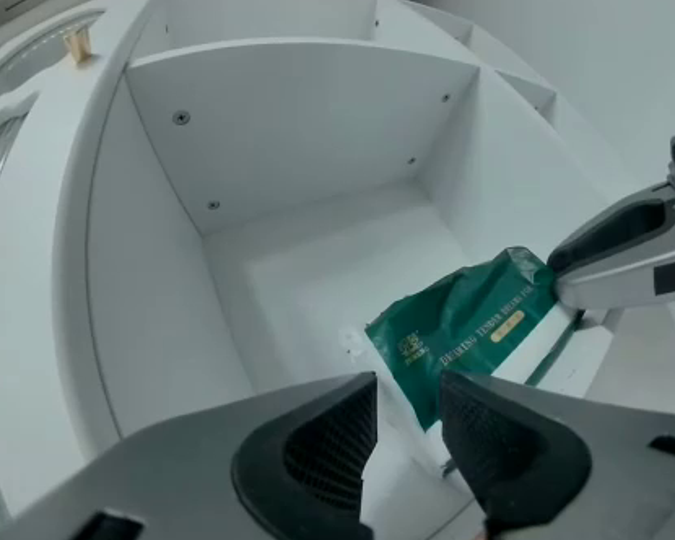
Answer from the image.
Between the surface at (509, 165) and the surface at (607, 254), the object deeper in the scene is the surface at (509, 165).
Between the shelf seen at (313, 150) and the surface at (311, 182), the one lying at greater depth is the surface at (311, 182).
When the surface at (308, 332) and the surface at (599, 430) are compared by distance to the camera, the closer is the surface at (599, 430).
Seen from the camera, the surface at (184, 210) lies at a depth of 11 in.
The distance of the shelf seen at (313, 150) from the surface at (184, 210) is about 7 in.
